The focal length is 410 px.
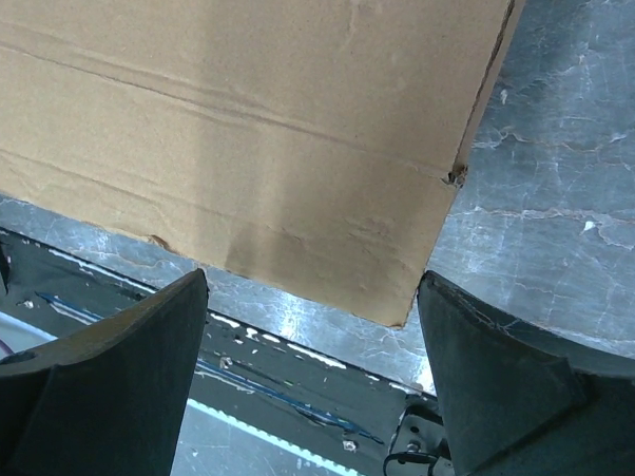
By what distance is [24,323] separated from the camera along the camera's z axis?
0.447 meters

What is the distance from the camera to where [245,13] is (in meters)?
0.119

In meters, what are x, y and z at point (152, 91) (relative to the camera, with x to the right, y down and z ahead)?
(-0.055, -0.049, 0.136)

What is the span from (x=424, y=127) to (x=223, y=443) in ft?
1.305

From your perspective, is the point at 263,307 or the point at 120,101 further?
the point at 263,307

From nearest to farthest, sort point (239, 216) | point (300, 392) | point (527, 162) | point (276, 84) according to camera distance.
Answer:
1. point (276, 84)
2. point (239, 216)
3. point (527, 162)
4. point (300, 392)

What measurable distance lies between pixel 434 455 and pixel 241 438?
187mm

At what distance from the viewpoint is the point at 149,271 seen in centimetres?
34.2

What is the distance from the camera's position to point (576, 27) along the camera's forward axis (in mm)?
175

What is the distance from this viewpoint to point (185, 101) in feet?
0.441

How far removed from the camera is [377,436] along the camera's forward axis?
0.324 m

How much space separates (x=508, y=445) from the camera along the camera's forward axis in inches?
3.17

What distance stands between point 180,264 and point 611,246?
28.3cm

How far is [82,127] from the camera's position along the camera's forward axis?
14.8cm

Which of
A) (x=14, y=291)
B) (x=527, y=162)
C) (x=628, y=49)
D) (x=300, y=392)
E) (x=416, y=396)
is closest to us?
(x=628, y=49)

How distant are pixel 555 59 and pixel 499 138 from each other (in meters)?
0.041

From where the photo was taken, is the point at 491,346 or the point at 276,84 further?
the point at 276,84

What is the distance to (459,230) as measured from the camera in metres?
0.233

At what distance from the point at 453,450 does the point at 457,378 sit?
0.022 meters

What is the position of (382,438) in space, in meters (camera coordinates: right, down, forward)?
(0.051, 0.157, 0.323)

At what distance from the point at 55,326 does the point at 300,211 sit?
1.325ft

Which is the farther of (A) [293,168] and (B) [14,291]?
(B) [14,291]

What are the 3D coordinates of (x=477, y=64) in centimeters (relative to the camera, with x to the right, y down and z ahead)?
(4.2, -4.5, 10.7)
